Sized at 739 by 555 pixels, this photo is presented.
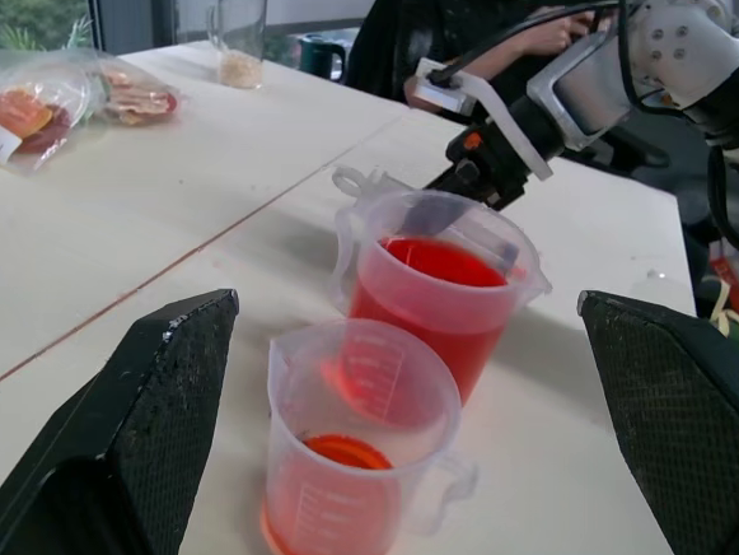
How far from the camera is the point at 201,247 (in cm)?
37.2

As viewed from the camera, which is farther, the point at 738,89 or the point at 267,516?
the point at 738,89

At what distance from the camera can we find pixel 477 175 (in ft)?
1.06

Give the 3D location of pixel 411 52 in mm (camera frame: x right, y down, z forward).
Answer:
(87, -463, 1022)

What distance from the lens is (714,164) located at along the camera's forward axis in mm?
301

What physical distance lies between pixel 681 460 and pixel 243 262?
1.076 feet

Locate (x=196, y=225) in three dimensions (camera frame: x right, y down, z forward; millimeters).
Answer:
(-136, -41, 393)

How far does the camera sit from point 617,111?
0.981 ft

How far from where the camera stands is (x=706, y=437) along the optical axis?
0.07 meters

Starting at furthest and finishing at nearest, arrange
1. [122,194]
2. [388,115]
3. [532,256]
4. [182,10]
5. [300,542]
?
1. [182,10]
2. [388,115]
3. [122,194]
4. [532,256]
5. [300,542]

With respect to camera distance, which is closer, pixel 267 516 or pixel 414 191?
pixel 267 516

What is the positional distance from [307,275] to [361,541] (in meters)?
0.20

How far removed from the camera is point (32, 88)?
0.44 meters

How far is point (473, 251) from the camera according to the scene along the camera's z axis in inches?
10.76

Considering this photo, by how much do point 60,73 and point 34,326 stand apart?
303 mm

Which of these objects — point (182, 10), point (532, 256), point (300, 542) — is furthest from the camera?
point (182, 10)

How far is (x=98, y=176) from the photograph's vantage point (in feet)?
1.39

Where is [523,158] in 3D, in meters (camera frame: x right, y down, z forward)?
(0.096, -0.074, 0.313)

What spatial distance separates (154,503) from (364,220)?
203mm

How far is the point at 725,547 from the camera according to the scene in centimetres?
6.4

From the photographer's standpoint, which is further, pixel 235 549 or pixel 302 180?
pixel 302 180

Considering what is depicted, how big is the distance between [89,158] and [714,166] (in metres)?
0.48

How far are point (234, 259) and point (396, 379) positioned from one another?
197 millimetres
